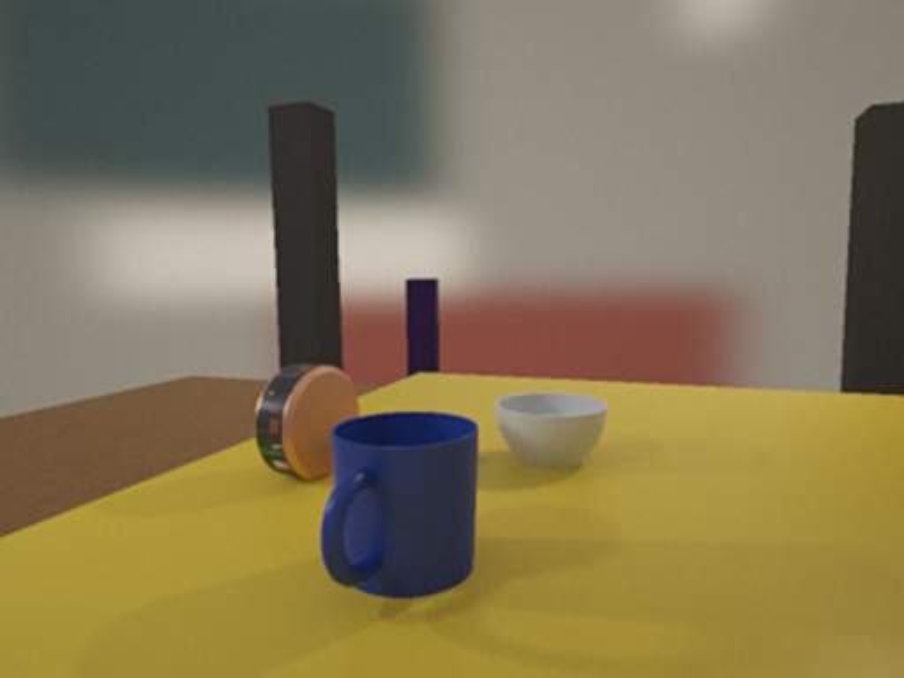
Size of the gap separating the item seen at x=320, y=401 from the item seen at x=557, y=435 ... 10.9 centimeters
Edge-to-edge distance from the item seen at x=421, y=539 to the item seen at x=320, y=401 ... 10.1 centimeters
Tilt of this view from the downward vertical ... 84 degrees
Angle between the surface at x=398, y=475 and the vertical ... 2 degrees
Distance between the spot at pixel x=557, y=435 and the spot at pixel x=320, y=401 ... 17.6 centimeters
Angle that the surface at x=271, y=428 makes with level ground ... 84 degrees
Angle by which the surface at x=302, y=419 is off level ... 89 degrees
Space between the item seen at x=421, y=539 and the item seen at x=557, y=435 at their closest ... 12.5 centimeters
